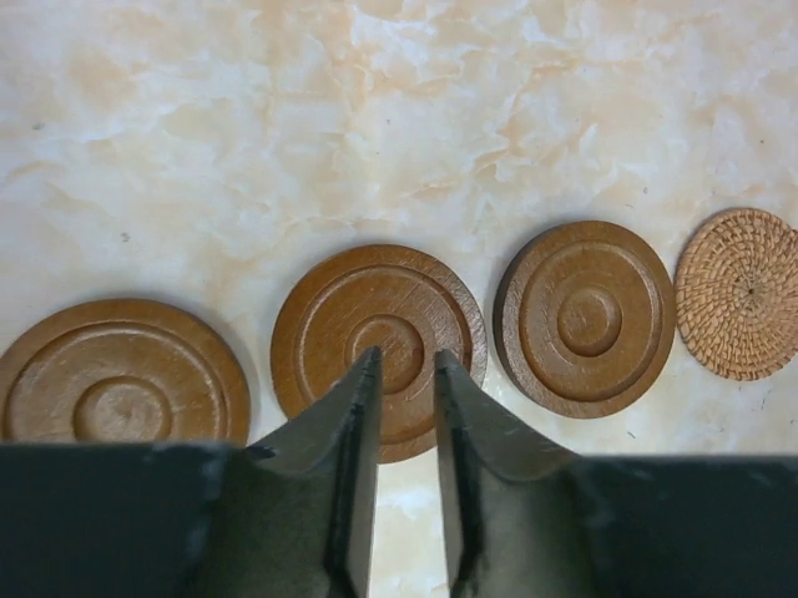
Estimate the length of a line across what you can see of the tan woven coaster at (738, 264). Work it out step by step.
Real size ~ 10.5 cm
Opposite edges: (736, 209), (736, 379)
Size in the image = 379 - 209 = 170 px
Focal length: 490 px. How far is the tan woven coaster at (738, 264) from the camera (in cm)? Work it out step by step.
Depth = focal length * real size / size in the image = 490 * 10.5 / 170 = 30.3 cm
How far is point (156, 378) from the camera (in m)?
0.220
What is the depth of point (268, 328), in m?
0.238
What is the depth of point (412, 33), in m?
0.251
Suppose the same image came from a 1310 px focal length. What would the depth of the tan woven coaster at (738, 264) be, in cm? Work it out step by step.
Depth = focal length * real size / size in the image = 1310 * 10.5 / 170 = 80.9 cm
